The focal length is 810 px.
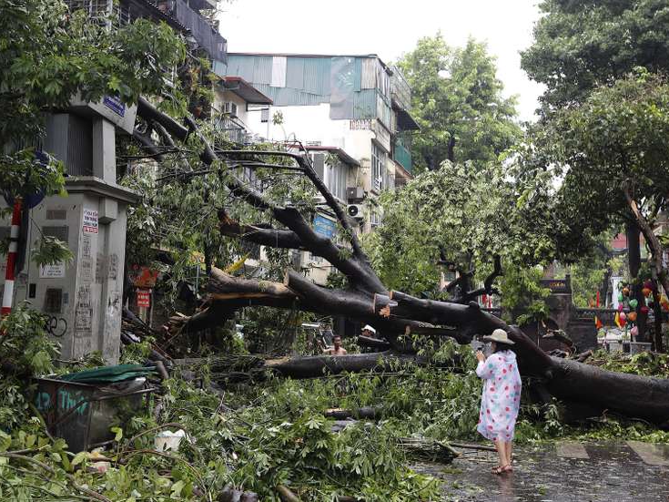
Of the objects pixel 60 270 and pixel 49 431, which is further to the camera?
pixel 60 270

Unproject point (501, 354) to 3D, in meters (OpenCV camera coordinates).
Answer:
(1.98, 1.24, 9.63)

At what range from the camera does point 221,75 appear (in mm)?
39682

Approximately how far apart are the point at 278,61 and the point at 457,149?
12.1 metres

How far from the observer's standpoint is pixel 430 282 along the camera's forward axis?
2529cm

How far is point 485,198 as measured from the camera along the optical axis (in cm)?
2424

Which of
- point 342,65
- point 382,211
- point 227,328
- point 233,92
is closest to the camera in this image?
point 227,328

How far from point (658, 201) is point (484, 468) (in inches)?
452

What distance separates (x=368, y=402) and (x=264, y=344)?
439 cm

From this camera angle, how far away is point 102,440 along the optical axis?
290 inches

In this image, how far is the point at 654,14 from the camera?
2844 cm

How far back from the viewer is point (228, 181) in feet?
42.2

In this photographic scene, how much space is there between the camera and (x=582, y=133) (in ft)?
57.7

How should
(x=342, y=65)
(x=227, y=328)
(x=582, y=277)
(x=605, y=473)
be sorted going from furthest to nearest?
(x=582, y=277)
(x=342, y=65)
(x=227, y=328)
(x=605, y=473)

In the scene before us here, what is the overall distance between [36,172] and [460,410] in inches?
265

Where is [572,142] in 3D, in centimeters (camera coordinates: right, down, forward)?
(525, -239, 1778)

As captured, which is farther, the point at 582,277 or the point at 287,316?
the point at 582,277

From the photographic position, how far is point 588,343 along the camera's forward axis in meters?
40.2

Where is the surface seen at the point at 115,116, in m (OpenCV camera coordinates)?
(-2.86, -1.76, 10.68)

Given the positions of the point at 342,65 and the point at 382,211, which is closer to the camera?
the point at 382,211

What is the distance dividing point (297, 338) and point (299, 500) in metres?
9.68

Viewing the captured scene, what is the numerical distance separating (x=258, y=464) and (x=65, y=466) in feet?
4.79

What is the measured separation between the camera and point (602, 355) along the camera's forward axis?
18.0 metres
